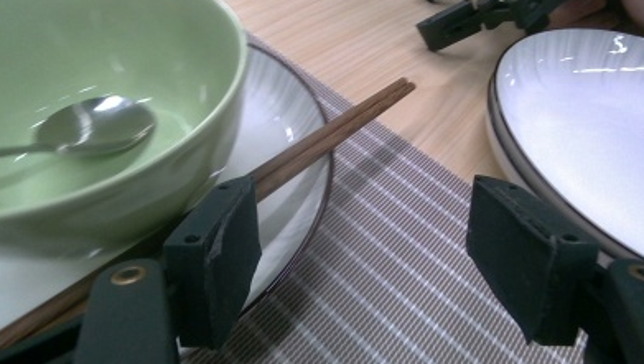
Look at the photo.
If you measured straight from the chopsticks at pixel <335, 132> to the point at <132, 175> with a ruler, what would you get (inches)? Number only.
3.6
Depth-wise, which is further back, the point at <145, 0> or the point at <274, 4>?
point at <274, 4>
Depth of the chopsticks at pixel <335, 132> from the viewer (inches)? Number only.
6.3
